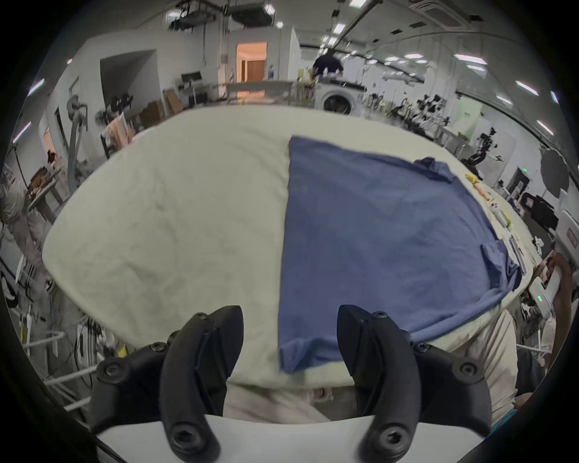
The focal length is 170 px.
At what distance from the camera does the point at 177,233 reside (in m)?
0.206

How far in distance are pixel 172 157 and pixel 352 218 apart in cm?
43.7

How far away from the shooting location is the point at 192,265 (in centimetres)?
18.3

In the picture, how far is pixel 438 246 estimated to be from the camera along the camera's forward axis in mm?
231

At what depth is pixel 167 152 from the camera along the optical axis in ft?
1.191

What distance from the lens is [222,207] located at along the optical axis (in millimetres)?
244

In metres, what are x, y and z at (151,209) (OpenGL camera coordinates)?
(-0.235, 0.037, -0.227)

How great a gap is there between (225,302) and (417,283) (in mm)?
246

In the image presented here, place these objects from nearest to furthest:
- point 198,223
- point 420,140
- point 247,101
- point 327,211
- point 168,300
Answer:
point 168,300
point 198,223
point 327,211
point 420,140
point 247,101

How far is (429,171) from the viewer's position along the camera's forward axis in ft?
1.298

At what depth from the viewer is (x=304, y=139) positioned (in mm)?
400

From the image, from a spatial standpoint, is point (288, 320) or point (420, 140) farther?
point (420, 140)

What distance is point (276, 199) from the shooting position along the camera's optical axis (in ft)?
0.867

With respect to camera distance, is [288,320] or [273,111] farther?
[273,111]

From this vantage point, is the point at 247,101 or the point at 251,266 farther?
the point at 247,101

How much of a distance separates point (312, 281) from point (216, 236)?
5.33 inches

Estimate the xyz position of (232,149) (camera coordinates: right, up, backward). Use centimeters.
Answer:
(-13.9, 20.0, -36.7)

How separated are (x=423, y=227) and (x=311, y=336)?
281 mm

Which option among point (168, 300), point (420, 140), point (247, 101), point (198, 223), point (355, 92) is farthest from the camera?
point (247, 101)

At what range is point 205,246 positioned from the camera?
0.200 meters

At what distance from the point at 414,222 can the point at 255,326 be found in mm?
312

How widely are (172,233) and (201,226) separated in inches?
1.80

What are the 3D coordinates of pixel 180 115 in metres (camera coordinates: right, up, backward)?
(-0.633, 0.671, -0.699)
